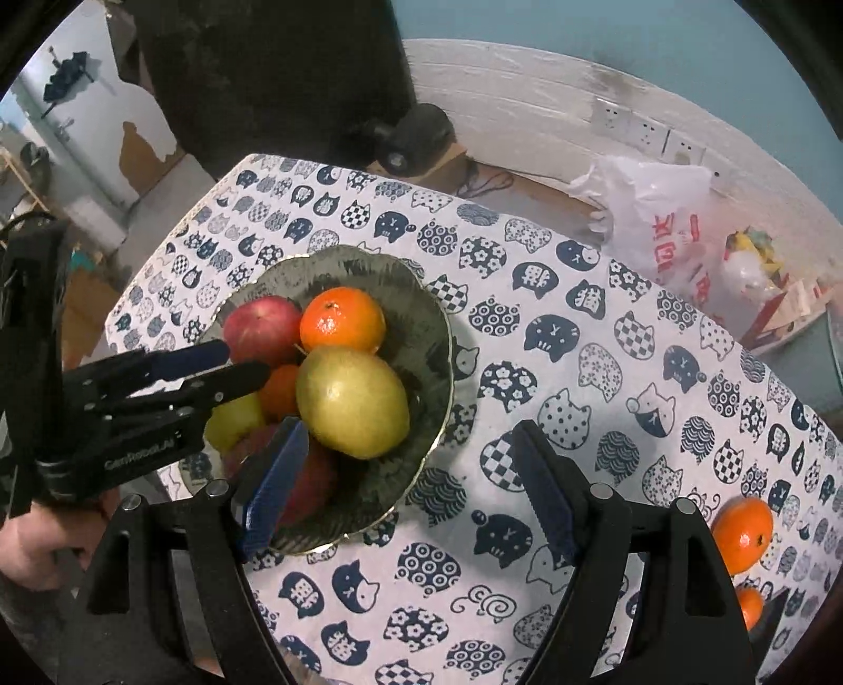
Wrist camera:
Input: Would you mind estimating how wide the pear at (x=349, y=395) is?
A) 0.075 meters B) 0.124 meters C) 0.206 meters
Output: A)
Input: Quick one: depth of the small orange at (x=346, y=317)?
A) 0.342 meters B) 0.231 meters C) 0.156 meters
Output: B)
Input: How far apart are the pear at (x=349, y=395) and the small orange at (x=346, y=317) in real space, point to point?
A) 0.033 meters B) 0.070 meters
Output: B)
